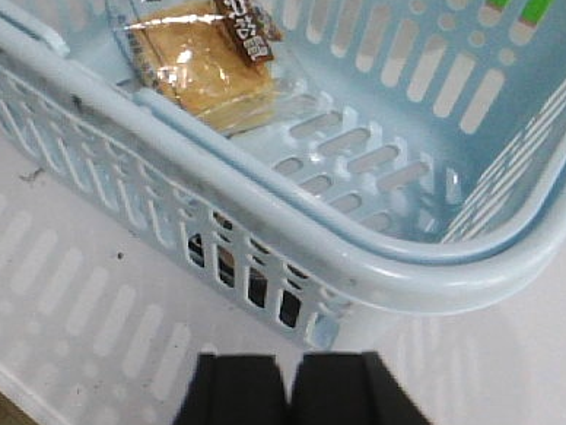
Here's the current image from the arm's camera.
Give the depth of point column 107, row 266 relative to the camera. Roughly is fine. Tell me briefly.

408 mm or so.

Give the depth of point column 273, row 22 relative to the camera. Roughly is fine. Tell me briefly.

476 mm or so.

Give the depth of point column 272, row 276 relative to the camera. Roughly is fine. Tell me briefly.

320 mm or so.

Give the depth of point column 347, row 314 relative to the camera. Roughly is fine. Tell me briefly.

303 mm or so.

Give the depth of point column 150, row 16 relative to the camera. Roughly is fine. Tell me briefly.

427 mm or so.

Give the depth of point column 132, row 121 relative to the camera. Roughly is fine. Tell me briefly.

234 mm or so.

